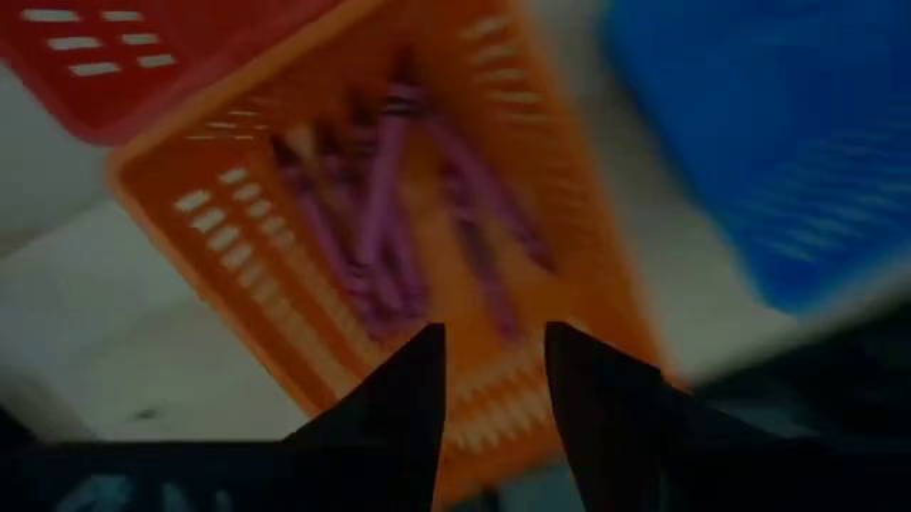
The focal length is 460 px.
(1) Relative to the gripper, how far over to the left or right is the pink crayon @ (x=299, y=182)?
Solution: My estimate is 6.9cm left.
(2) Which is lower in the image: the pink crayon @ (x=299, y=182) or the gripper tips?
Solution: In the image, the gripper tips appear lower than the pink crayon @ (x=299, y=182).
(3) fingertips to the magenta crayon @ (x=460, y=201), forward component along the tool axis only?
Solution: The magenta crayon @ (x=460, y=201): 7.9cm.
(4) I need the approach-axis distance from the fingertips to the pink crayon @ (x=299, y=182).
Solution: That'd be 7.2cm.
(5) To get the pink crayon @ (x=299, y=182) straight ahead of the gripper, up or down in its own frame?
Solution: Shift up.
